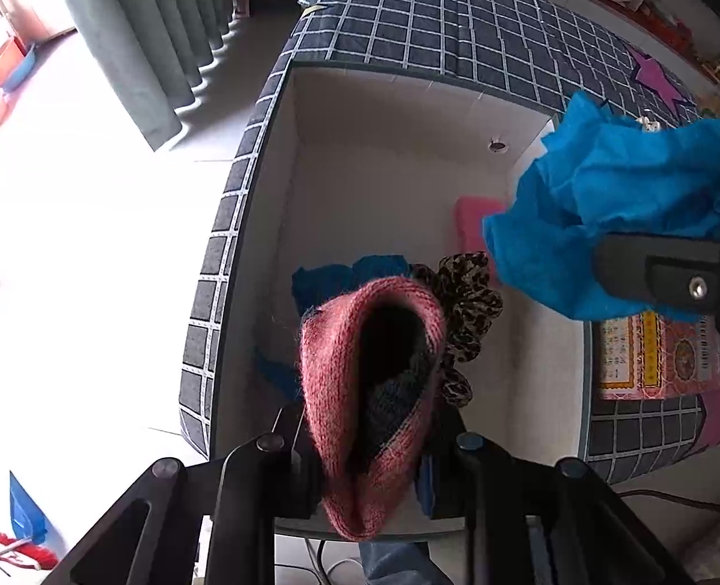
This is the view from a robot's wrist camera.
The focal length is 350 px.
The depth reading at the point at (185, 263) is 834 millimeters.
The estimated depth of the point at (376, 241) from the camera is 273 millimeters.
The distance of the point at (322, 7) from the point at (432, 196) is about 325 millimeters.
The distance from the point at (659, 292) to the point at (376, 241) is 222 millimeters.
